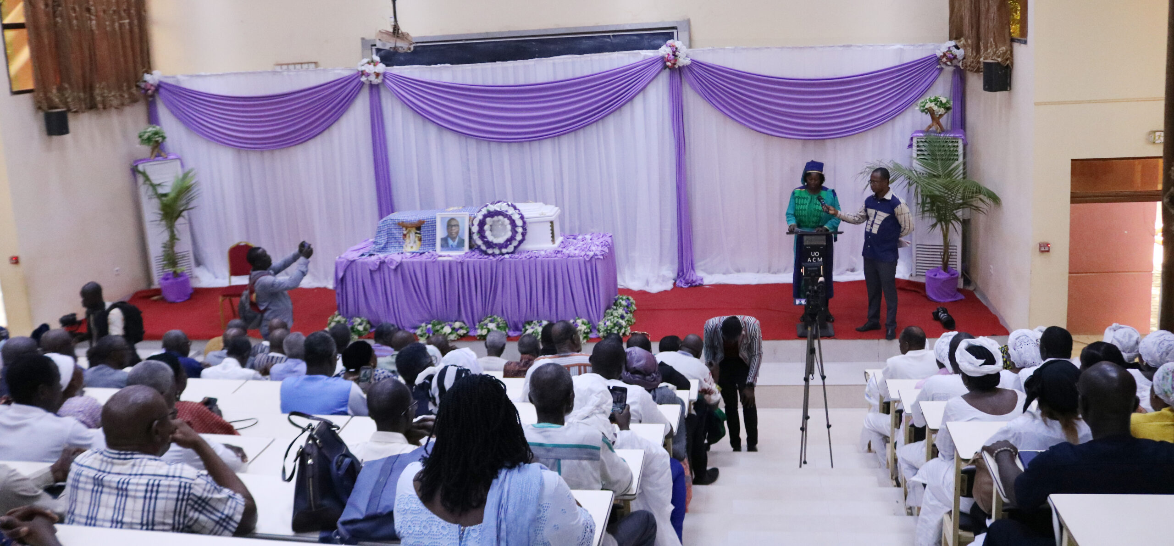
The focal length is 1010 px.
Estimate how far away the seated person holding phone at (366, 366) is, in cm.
501.6
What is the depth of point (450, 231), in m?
8.836
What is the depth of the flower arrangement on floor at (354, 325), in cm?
882.0
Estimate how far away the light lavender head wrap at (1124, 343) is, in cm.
485.9
